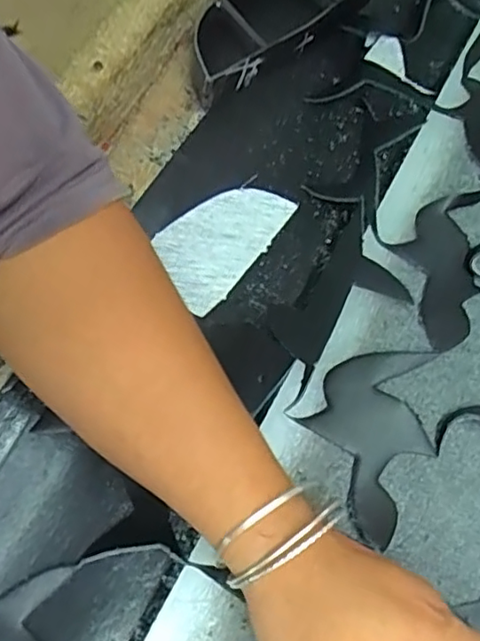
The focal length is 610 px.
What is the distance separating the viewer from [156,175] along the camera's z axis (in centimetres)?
43.0

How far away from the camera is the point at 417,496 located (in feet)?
1.084

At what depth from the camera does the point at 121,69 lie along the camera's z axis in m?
0.420

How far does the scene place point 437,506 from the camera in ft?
1.078

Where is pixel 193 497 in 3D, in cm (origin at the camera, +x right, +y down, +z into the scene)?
(-2.1, 8.0, 27.1)

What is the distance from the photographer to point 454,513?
1.075 ft

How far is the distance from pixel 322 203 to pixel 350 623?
289 millimetres

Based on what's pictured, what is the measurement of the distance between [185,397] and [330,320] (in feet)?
0.424

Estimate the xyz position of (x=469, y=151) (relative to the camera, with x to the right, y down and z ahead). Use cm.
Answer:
(16.2, -11.8, 43.0)

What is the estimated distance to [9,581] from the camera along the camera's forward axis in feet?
1.083

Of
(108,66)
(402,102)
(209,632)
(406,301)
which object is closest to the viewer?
(209,632)

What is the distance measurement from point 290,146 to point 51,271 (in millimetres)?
250

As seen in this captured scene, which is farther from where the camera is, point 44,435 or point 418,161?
point 418,161

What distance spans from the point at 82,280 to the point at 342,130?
10.95 inches

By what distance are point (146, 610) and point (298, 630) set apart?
0.394 feet

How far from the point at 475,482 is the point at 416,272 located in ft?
0.437

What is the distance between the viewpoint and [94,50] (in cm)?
40.8

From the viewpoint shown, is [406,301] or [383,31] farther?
[383,31]

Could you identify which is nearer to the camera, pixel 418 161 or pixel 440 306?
pixel 440 306

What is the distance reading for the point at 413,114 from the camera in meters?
0.468

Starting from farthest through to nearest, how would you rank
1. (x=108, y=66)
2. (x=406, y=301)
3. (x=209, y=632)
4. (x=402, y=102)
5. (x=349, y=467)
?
1. (x=402, y=102)
2. (x=108, y=66)
3. (x=406, y=301)
4. (x=349, y=467)
5. (x=209, y=632)

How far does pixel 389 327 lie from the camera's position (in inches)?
14.62

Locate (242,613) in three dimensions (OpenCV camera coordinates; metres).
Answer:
(0.001, 0.149, 0.302)
